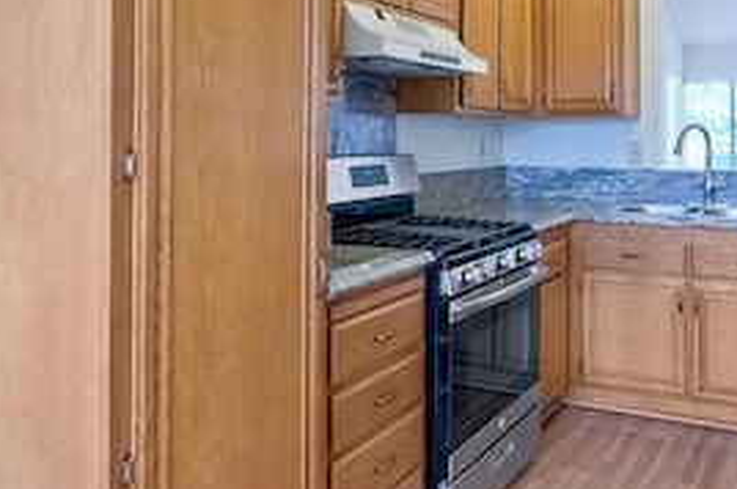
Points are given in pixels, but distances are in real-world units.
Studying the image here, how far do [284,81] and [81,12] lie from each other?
476 millimetres

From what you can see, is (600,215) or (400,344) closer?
(400,344)

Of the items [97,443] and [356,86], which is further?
[356,86]

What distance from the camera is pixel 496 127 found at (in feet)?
13.2

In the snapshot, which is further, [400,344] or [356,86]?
[356,86]

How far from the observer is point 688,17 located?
3.67 meters

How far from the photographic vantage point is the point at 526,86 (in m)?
3.56

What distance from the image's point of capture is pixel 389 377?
2.20m

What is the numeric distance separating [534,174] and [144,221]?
9.67ft

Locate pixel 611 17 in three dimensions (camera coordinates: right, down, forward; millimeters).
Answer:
(1217, -1130, 3404)

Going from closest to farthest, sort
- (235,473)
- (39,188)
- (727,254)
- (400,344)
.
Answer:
(39,188) → (235,473) → (400,344) → (727,254)

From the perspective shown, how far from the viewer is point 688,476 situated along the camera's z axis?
279 cm

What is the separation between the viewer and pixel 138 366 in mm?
1463

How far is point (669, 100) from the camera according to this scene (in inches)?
144

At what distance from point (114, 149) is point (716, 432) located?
2807mm

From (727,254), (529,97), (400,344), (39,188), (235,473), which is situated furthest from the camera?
(529,97)

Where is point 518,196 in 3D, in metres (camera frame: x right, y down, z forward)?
(0.85, -0.28, 4.04)

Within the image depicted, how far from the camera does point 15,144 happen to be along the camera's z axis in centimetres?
147

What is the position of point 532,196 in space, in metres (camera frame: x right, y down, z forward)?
(0.93, -0.27, 4.02)

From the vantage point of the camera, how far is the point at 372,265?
82.3 inches

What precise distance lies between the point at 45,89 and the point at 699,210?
9.69 feet

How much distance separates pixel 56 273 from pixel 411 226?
160cm

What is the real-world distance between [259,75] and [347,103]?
1.37 metres
